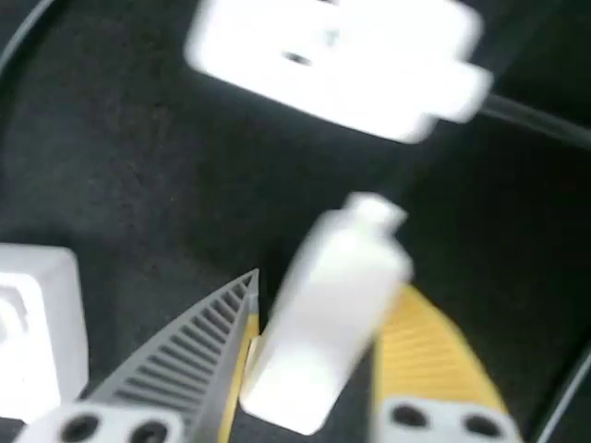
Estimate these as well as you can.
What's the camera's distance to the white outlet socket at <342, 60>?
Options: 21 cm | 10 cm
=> 10 cm
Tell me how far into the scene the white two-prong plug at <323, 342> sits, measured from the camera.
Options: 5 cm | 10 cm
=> 10 cm
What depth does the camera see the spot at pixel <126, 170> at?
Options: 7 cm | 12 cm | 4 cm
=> 12 cm
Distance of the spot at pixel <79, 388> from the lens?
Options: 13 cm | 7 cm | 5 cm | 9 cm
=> 13 cm
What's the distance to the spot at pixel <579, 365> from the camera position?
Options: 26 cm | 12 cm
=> 12 cm
